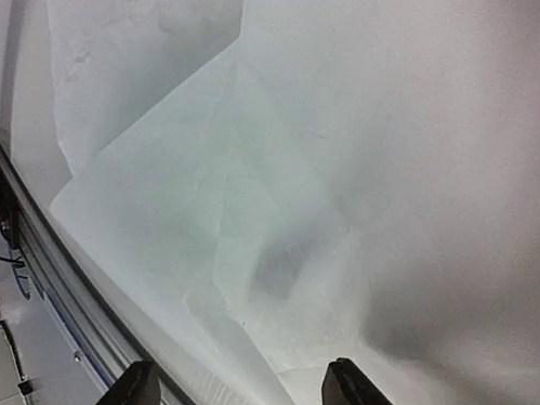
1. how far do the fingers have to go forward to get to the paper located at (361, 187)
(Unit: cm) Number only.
5
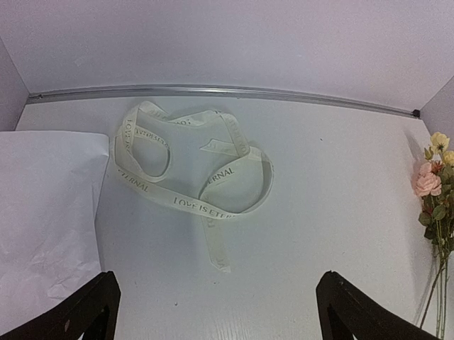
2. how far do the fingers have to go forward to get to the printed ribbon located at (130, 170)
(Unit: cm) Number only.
27
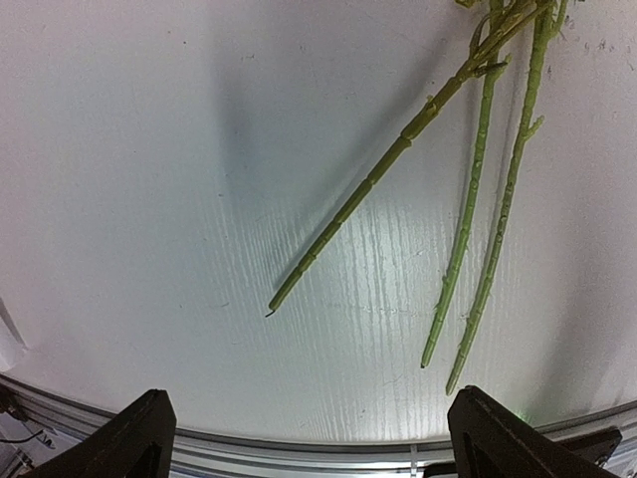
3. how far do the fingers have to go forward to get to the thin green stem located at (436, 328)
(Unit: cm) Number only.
9
